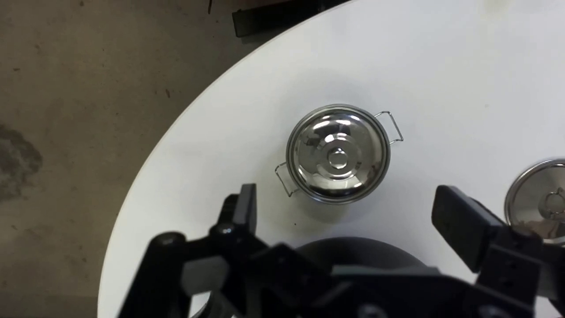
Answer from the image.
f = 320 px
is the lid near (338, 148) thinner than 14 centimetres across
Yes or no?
Yes.

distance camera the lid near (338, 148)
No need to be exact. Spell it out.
Thirty centimetres.

